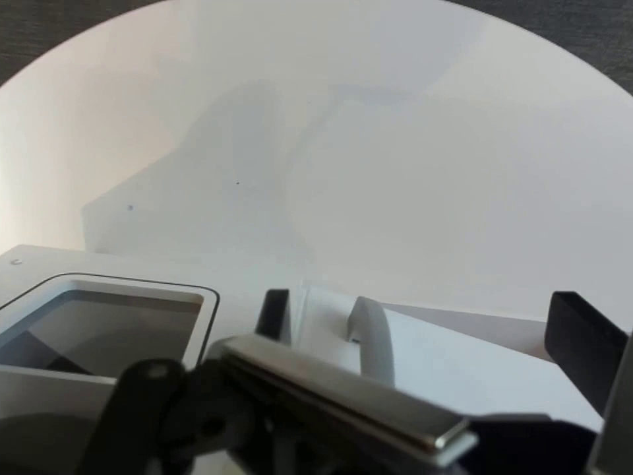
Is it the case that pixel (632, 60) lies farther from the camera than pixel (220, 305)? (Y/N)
Y
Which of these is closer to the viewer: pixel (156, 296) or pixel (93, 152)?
Pixel (156, 296)
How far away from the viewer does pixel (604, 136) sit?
Approximately 42.5 centimetres
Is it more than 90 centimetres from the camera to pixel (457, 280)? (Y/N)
N
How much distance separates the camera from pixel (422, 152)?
Approximately 44.1 centimetres
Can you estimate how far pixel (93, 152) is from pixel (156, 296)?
Approximately 17.5 centimetres
